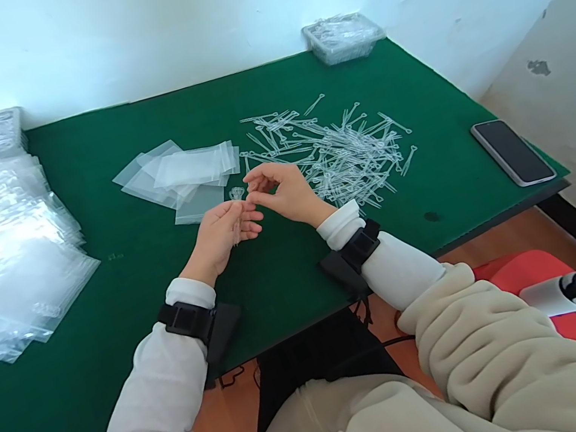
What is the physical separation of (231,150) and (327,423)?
0.49 metres

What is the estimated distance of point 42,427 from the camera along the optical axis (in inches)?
17.95

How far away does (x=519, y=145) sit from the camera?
513 millimetres

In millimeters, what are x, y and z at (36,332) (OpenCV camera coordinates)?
(-334, 155, 352)

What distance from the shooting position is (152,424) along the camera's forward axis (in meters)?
0.27

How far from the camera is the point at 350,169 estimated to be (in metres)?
0.50

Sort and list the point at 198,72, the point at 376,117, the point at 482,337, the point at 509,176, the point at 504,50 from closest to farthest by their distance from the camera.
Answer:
1. the point at 482,337
2. the point at 509,176
3. the point at 376,117
4. the point at 198,72
5. the point at 504,50

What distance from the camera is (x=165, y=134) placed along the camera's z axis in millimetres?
616

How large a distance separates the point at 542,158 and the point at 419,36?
2.122 feet

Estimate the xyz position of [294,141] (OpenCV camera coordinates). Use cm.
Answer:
(1.4, -15.3, 54.5)

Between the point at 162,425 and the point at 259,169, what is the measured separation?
1.034 feet

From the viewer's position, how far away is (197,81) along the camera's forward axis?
0.70 meters

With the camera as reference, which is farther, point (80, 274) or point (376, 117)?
point (376, 117)

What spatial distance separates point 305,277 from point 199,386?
0.26 m

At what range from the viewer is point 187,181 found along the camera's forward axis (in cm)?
48.6

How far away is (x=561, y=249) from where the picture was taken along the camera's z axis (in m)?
1.28

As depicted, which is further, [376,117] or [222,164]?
[376,117]

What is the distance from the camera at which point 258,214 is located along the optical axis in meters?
0.41

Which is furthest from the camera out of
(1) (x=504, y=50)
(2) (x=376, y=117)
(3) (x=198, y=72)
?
(1) (x=504, y=50)

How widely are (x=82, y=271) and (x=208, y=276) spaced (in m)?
0.21

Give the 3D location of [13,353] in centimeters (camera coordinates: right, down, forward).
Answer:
(-36.4, 18.1, 35.0)

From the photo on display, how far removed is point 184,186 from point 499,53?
1.37 m

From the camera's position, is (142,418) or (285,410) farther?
(285,410)
